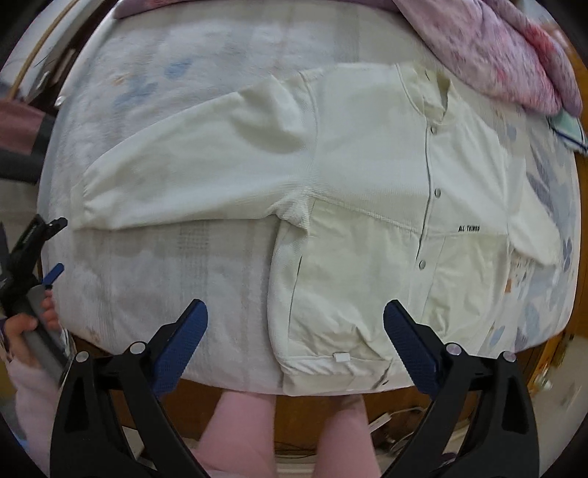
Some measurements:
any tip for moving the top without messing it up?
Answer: Pinch the fabric lightly near an edge and lift slowly so it doesn't bunch up or drag the sheet along.
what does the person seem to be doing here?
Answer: They seem to be laying out or folding a garment on a bed using hand-held grippers.
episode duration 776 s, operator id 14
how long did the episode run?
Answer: 776 s
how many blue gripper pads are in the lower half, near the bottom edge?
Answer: There are two blue pads there.
Guess how far the spot at pixel <372, 104> is from the lens.
Answer: 13 inches.
How far are the cream snap-front jacket @ <368, 191> and the spot at pixel <241, 398> from each other?
Answer: 17 inches.
Checking: how far is the cream snap-front jacket @ <368, 191> from my camera right now?
Answer: 13 inches.
depth from camera for the spot at pixel <110, 173>
Answer: 12 inches.
